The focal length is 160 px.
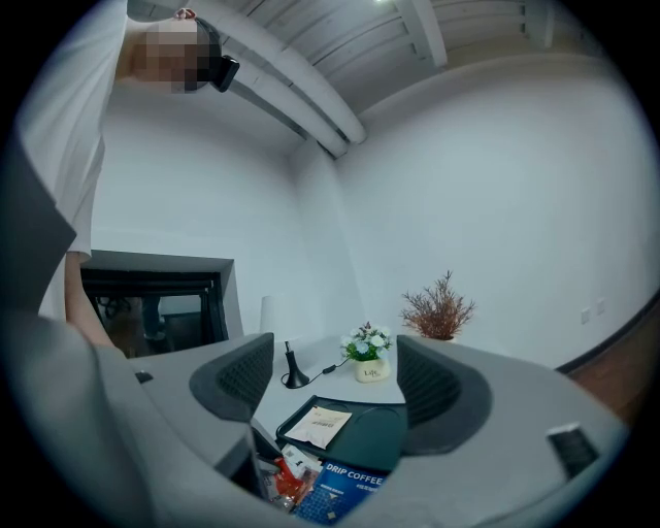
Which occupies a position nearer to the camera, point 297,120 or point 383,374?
point 383,374

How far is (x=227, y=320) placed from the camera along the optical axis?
2.589 feet

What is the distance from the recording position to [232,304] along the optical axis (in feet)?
2.43

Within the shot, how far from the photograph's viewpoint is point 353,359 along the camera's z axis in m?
0.47

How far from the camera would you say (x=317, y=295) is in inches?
46.04

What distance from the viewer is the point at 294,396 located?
1.354 feet

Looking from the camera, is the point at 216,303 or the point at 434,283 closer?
the point at 216,303

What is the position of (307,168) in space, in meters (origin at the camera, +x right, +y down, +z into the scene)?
(-0.234, -0.870, 1.327)

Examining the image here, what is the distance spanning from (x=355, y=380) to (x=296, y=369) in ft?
0.74

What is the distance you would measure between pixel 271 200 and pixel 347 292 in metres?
0.90

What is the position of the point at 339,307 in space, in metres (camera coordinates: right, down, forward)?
(0.050, 0.330, 1.052)

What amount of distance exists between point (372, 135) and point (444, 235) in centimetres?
109.3

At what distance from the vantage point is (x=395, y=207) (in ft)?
3.52

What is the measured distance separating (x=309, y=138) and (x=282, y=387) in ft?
6.33

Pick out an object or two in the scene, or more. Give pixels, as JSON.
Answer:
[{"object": "tray", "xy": [384, 432]}]

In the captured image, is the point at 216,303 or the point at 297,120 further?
the point at 297,120

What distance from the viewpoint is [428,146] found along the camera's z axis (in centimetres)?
90.9

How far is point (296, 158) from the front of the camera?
4.671 ft
